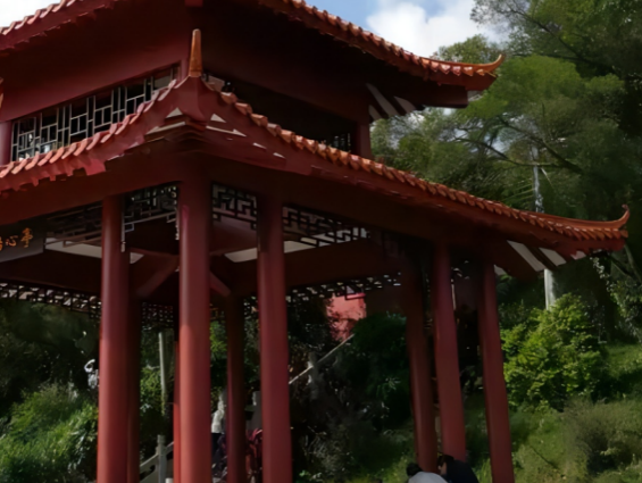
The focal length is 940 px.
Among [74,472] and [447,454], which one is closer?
[447,454]

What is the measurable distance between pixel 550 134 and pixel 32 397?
41.8ft

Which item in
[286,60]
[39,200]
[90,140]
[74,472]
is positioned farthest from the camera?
[74,472]

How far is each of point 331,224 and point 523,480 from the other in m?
8.80

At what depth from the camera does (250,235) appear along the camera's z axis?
1072 cm

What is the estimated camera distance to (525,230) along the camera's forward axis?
10.2 metres

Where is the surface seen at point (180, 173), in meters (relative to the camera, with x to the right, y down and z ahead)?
(-1.18, -0.57, 7.89)

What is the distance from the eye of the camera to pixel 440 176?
20812 mm

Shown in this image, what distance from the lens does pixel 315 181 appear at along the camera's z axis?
8916 millimetres

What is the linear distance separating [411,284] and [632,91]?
450 inches

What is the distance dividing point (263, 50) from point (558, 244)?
399cm

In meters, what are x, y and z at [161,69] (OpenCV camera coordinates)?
(-1.65, -1.77, 9.72)

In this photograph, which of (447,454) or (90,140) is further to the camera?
(447,454)

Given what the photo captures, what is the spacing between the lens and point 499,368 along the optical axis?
10863 mm

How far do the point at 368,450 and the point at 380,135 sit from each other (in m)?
9.27

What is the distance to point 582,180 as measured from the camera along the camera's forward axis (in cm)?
1916

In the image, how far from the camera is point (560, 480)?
15.6m

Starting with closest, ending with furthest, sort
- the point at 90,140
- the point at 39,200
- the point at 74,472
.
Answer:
the point at 90,140
the point at 39,200
the point at 74,472

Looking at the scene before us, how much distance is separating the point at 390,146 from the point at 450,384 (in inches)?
638

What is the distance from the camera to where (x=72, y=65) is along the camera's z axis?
406 inches

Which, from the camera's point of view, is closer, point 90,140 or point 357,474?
point 90,140

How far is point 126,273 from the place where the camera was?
8176mm

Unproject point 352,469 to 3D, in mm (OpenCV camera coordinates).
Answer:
(650, 4695, 19426)
